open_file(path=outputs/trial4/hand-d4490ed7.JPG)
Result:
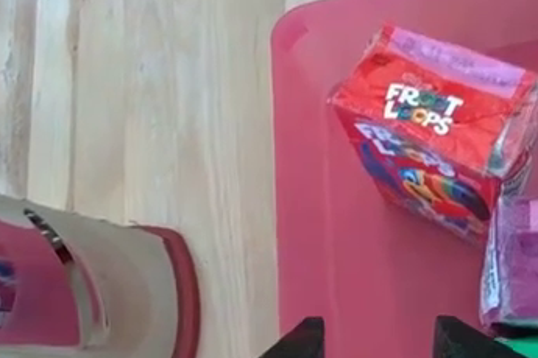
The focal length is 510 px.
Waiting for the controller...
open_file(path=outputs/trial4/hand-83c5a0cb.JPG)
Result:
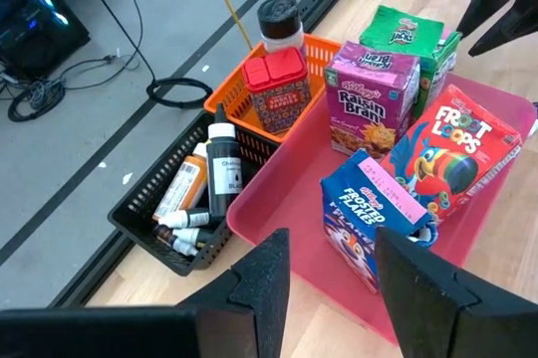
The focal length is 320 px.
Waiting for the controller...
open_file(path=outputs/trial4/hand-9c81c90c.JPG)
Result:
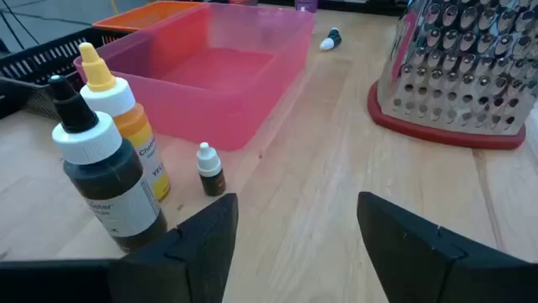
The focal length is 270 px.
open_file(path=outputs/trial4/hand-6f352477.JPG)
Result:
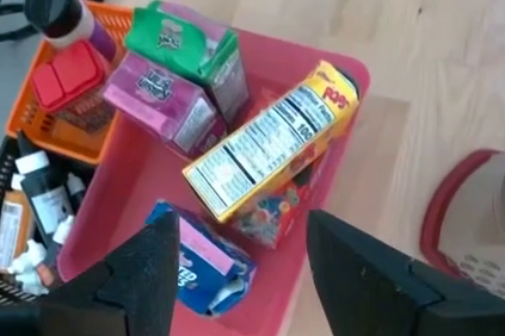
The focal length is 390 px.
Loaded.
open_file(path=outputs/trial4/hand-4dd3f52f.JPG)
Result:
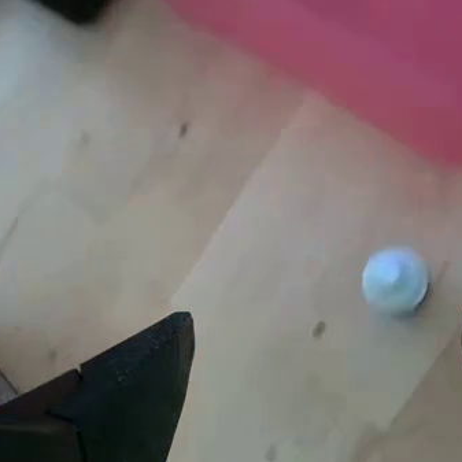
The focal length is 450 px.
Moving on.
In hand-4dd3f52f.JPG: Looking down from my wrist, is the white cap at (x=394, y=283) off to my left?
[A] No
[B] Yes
[A]
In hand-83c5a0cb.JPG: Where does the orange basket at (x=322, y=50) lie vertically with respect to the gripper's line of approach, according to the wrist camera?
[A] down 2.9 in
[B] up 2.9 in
[B]
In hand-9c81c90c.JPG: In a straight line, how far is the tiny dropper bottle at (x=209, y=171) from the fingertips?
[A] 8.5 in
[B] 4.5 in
[B]
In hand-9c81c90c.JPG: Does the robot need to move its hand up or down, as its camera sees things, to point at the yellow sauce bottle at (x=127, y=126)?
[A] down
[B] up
[B]
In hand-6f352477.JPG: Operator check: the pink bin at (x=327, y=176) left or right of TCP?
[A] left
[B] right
[B]
